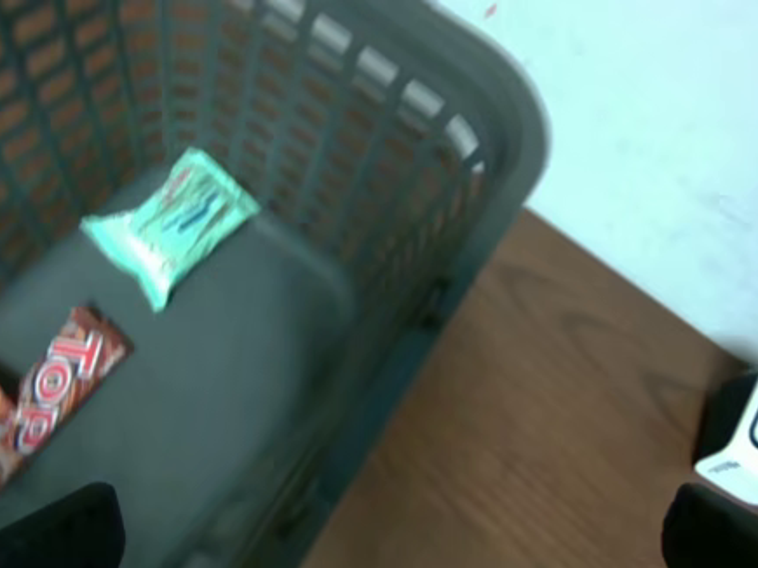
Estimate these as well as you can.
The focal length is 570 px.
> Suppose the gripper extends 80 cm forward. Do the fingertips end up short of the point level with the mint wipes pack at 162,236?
no
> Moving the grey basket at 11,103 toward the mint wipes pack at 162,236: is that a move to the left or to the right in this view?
right
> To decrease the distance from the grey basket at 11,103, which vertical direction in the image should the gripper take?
up
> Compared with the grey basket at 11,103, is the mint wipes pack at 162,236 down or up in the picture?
down
